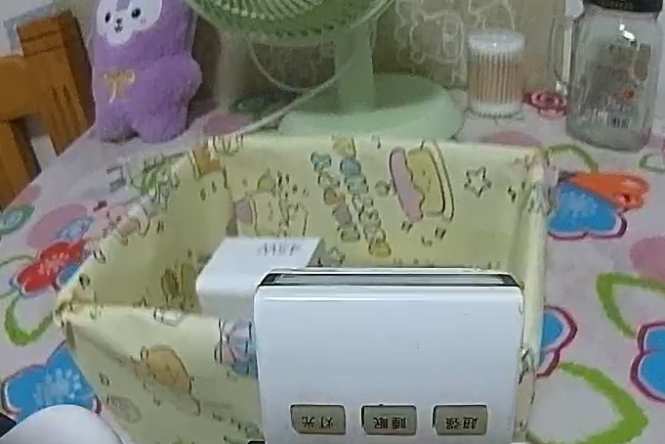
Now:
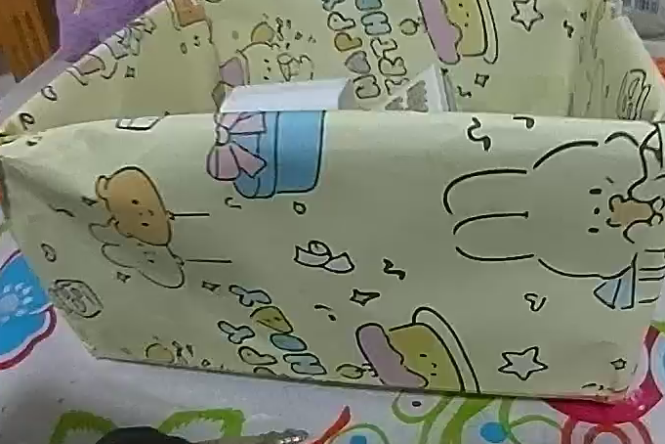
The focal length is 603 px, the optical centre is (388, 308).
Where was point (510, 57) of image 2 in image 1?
[463, 215]
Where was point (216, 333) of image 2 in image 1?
[222, 443]
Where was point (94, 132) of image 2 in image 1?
[138, 318]
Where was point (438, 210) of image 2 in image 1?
hidden
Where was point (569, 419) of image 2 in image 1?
out of view
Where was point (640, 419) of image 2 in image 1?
out of view
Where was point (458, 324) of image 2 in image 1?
out of view
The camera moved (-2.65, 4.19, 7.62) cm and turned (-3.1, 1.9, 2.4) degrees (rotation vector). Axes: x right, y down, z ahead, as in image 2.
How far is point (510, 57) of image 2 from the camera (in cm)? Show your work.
Same point in image 1: (463, 215)
Lens distortion: too large to triangulate
Estimated depth ≈ 24.8 cm
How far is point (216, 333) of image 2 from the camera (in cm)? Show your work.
Same point in image 1: (222, 443)
Lens distortion: too large to triangulate
Estimated depth ≈ 18.6 cm
